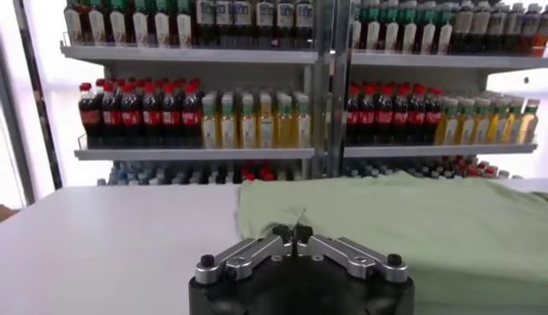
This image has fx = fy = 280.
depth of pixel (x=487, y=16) It's about 1.086 meters away.
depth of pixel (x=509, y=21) It's about 1.103 meters away.
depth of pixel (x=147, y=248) It's about 0.362 meters away.
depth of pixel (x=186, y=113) It's about 1.040 meters away.
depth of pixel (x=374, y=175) It's about 1.222 meters away.
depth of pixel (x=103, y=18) It's about 0.944 meters away.
